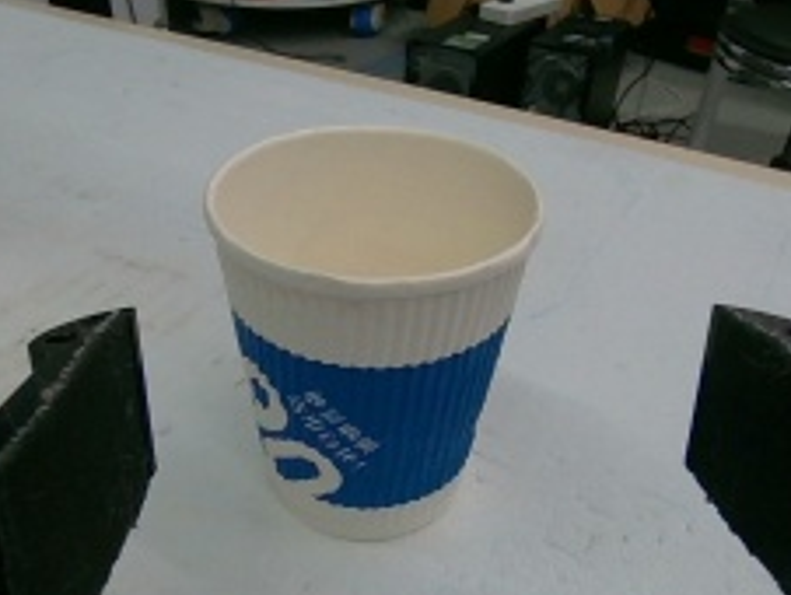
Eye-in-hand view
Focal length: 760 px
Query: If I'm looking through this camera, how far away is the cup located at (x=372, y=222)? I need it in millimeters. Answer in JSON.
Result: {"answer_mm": 217}
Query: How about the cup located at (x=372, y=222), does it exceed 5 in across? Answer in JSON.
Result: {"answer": false}
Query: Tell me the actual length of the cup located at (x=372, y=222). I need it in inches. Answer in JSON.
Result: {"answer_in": 4.2}
